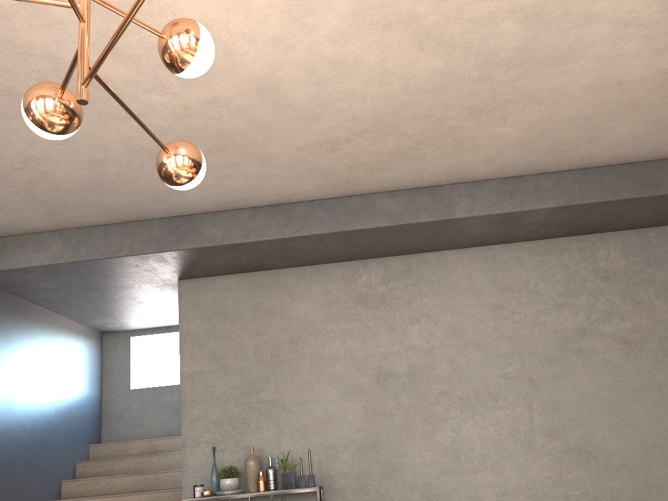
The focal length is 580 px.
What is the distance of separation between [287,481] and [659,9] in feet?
13.0

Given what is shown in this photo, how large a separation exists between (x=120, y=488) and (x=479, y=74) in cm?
496

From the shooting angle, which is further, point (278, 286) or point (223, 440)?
point (278, 286)

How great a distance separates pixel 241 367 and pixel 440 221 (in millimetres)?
2139

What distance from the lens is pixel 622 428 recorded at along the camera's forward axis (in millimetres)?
4656

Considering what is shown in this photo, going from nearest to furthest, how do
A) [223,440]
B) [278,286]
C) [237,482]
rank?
[237,482]
[223,440]
[278,286]

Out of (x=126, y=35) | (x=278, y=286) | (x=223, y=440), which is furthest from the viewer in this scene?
(x=278, y=286)

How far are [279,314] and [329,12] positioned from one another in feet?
9.66

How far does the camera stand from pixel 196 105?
343 cm

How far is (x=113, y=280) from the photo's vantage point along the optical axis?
17.2 ft

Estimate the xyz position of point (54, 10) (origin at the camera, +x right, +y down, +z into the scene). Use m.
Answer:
(-1.25, -1.06, 2.69)

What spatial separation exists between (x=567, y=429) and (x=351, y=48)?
350 cm

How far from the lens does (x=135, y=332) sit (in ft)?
22.9

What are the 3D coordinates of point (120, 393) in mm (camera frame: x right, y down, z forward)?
(-2541, 1701, 6745)

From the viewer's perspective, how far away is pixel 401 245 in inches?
199

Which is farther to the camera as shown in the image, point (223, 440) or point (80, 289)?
point (80, 289)

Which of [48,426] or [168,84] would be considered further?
[48,426]

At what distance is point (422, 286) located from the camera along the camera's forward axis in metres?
5.19

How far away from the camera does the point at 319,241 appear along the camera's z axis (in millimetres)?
4795

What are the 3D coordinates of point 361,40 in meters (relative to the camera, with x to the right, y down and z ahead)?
(0.14, -1.06, 3.06)

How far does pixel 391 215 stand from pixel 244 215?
1192 millimetres

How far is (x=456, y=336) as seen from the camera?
5018mm

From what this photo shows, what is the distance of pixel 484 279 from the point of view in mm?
5173
